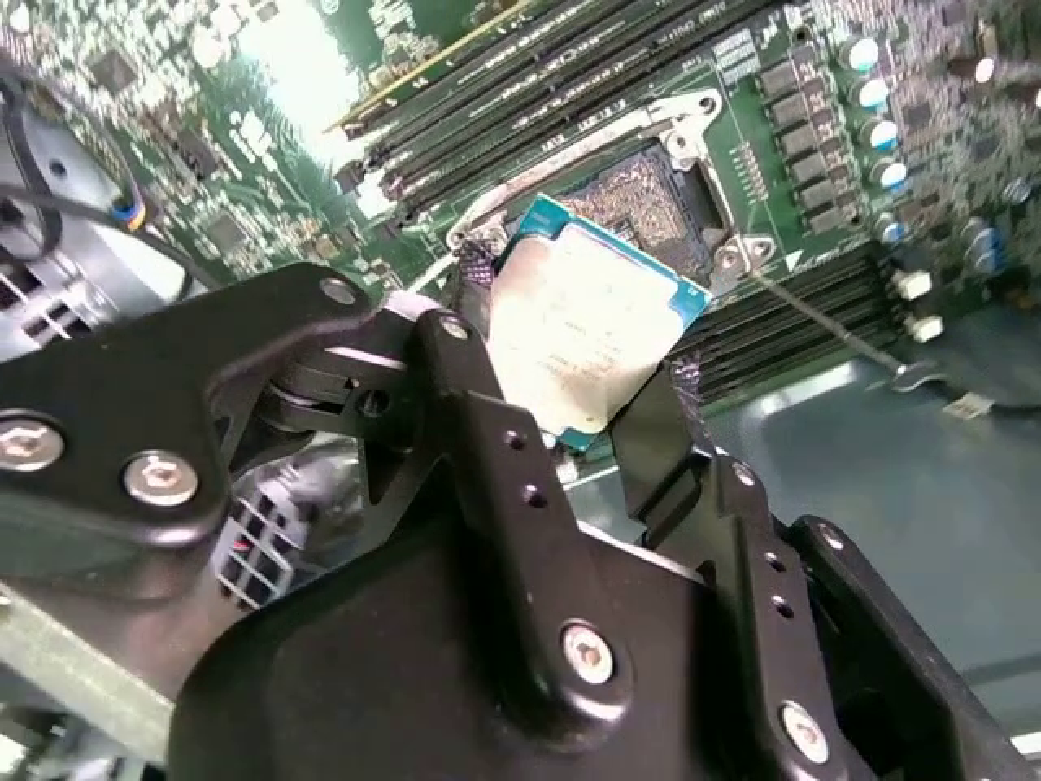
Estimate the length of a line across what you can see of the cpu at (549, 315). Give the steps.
Real size ≈ 4.2 cm
Opposite edges: (493, 281), (649, 375)
Apparent size = √((649 - 493)² + (375 - 281)²) = 182 px
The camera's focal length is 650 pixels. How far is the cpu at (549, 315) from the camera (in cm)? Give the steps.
Distance = focal length × real size / apparent size = 650 × 4.2 / 182 = 15.0 cm
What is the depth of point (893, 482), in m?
0.211
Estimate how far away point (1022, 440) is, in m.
0.198
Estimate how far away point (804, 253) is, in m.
0.232
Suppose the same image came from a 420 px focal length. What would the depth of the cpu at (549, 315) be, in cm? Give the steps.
Distance = focal length × real size / apparent size = 420 × 4.2 / 182 = 9.7 cm
